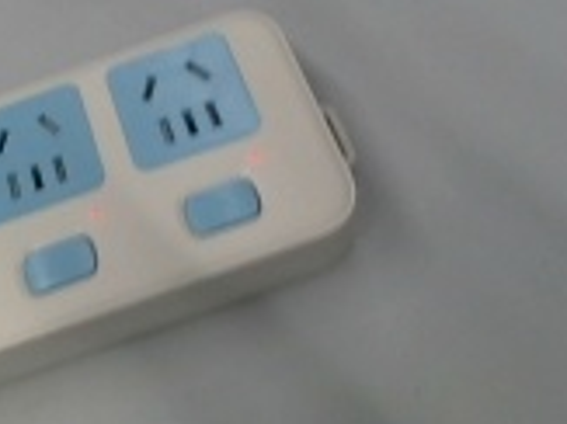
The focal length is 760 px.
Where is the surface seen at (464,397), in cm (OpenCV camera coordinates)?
(4.3, 4.5, 19.3)

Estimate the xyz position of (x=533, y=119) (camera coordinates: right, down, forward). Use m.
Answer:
(0.068, -0.026, 0.223)

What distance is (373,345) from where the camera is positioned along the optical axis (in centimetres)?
19.9

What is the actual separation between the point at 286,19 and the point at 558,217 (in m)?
0.098

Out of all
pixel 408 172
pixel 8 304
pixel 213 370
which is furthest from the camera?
pixel 408 172

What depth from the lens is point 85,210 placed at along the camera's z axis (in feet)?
0.604

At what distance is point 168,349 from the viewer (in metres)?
0.200

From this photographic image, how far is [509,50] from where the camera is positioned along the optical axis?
233 mm

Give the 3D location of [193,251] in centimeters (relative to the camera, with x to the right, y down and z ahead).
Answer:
(-2.2, 1.0, 18.0)

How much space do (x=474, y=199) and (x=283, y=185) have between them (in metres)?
0.058

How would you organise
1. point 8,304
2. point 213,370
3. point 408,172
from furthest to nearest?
point 408,172, point 213,370, point 8,304

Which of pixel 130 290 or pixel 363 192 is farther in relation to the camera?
pixel 363 192

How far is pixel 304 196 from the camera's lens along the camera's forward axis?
0.607 feet

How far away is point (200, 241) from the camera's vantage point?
0.181 m

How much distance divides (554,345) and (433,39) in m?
0.095

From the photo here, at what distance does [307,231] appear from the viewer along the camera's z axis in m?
0.182

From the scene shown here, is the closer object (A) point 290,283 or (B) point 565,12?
(A) point 290,283

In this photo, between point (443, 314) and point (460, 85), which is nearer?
point (443, 314)

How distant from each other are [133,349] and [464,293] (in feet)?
0.285

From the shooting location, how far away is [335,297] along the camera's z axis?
0.671ft

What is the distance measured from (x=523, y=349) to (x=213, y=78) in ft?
0.337

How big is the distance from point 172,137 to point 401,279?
0.071 m

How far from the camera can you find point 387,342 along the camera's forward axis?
0.199m
